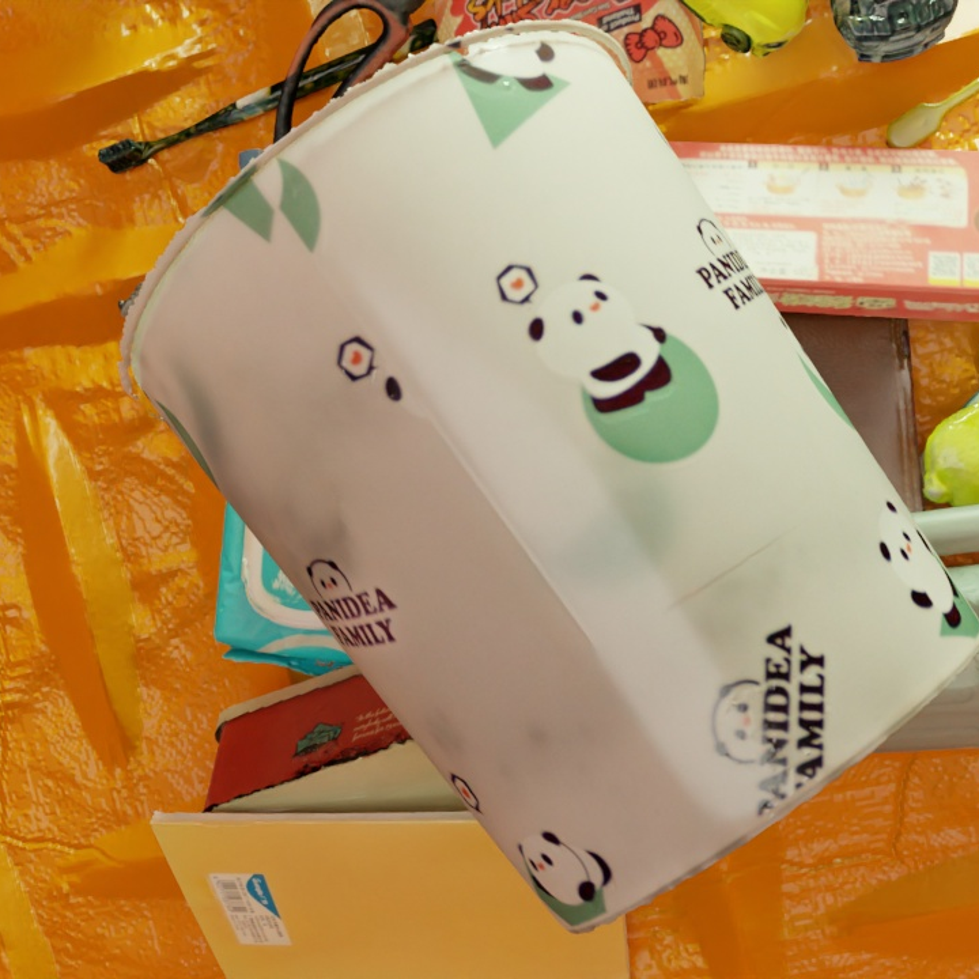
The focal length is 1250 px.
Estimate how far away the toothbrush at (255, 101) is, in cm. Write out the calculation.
Edges: (102, 164), (436, 28)
Physical size across the view ~ 17.9 cm
Size in the image = sqrt((436 - 102)**2 + (164 - 28)**2) = 361 px
Depth = focal length * physical size / size in the image = 1250 * 17.9 / 361 = 62.0 cm
